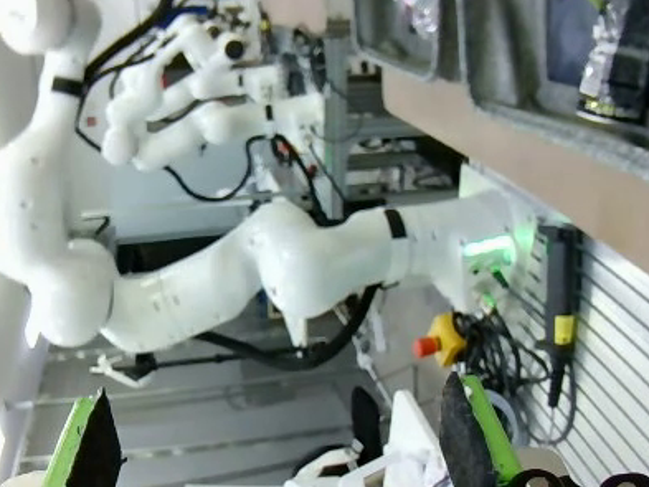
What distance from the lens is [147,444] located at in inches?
143.32

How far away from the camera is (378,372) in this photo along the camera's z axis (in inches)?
163.94

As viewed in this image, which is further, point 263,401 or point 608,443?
point 263,401

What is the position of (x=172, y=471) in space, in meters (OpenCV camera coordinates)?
(-0.905, 1.410, 3.465)

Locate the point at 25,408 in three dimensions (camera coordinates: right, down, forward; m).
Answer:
(-1.896, 1.079, 3.463)

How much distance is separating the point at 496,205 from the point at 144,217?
542.7 cm

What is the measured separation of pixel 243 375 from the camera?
4.325 metres

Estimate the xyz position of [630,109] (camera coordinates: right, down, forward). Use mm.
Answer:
(228, -96, 402)

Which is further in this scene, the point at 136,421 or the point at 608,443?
the point at 136,421

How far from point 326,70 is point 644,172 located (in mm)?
1657

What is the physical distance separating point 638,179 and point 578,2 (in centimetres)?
16.0

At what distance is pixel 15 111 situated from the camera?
4.210 meters

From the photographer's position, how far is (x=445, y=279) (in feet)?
3.093

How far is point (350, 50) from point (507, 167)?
1.375 meters

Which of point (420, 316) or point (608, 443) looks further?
point (420, 316)

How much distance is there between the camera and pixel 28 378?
12.330 ft

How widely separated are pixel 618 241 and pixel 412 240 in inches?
16.73

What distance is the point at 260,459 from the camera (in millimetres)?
3597

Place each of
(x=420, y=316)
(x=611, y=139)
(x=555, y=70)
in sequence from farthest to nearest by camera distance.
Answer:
(x=420, y=316)
(x=555, y=70)
(x=611, y=139)

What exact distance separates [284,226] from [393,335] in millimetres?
3092

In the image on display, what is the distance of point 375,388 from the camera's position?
3.960 m

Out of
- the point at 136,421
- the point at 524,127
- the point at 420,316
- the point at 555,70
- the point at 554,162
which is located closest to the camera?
the point at 524,127

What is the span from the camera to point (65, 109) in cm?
72.3
